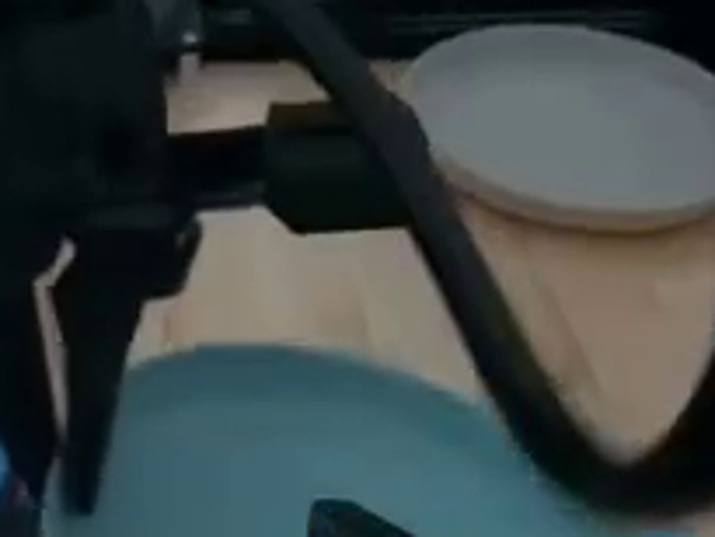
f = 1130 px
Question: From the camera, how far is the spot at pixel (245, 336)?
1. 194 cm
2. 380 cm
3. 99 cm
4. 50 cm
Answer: 4. 50 cm

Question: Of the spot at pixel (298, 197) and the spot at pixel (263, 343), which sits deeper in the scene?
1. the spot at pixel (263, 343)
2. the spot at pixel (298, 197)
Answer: 1. the spot at pixel (263, 343)

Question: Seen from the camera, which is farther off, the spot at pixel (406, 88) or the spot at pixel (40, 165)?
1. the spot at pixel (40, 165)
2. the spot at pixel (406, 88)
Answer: 2. the spot at pixel (406, 88)

